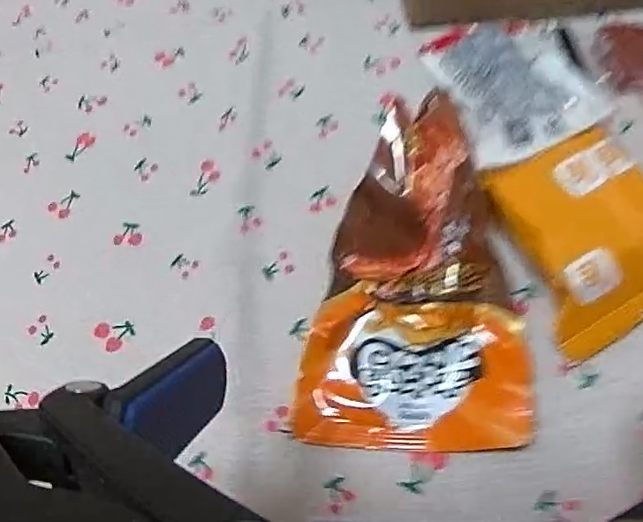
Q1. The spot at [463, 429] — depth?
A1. 7.8 in

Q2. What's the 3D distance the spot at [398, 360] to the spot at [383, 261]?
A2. 1.3 in

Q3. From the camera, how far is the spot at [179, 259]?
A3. 10.1 in

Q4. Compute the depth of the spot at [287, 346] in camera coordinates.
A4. 9.0 in

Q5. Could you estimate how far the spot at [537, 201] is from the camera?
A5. 8.4 in

